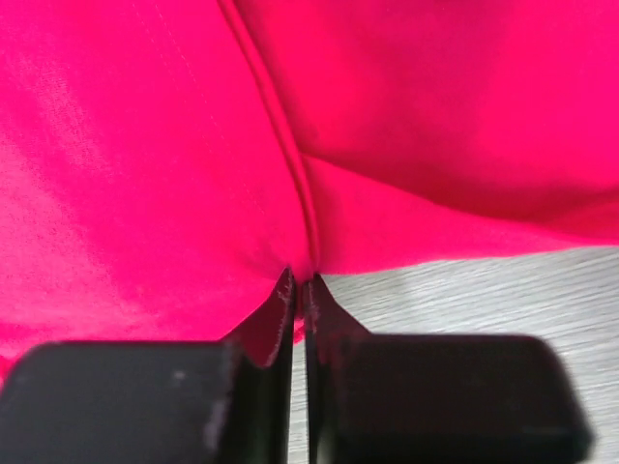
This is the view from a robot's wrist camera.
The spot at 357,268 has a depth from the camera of 142 mm.
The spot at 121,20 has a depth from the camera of 109 mm.
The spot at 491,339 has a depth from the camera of 35 mm.
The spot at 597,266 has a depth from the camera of 136 mm.
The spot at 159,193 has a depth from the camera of 133 mm.
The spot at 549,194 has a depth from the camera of 122 mm.
